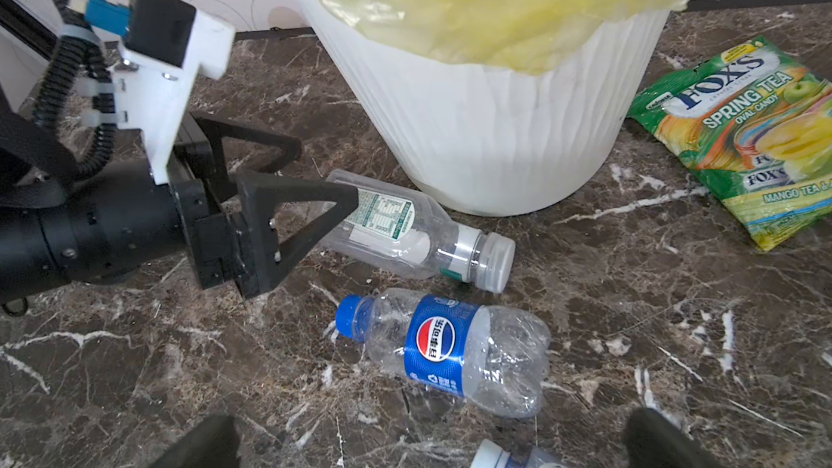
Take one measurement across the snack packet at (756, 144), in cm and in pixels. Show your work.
True span ~ 11.8 cm
Edges: (711, 190), (822, 79)
Span in the image = sqrt((822 - 711)**2 + (190 - 79)**2) = 157 px
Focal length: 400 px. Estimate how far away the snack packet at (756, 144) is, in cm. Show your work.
Distance from the camera = focal length * true span / span in the image = 400 * 11.8 / 157 = 30.1 cm
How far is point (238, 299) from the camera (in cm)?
36.9
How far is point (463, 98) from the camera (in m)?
0.206
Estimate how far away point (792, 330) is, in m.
0.268
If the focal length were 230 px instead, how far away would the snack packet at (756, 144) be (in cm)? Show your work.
Distance from the camera = focal length * true span / span in the image = 230 * 11.8 / 157 = 17.3 cm
